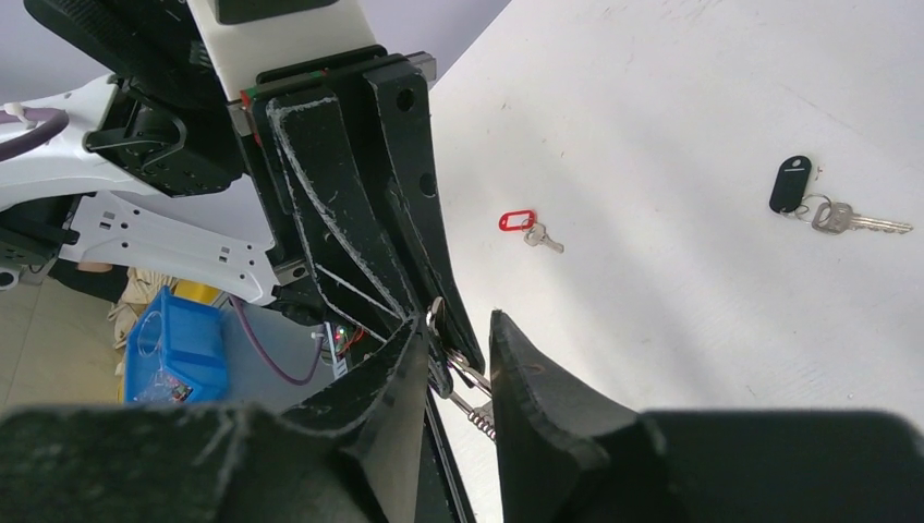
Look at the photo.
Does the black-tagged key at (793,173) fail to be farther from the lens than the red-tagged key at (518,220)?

yes

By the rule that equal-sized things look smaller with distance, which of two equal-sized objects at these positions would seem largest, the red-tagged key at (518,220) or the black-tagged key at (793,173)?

the black-tagged key

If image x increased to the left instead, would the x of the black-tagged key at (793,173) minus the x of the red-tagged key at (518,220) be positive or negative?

negative

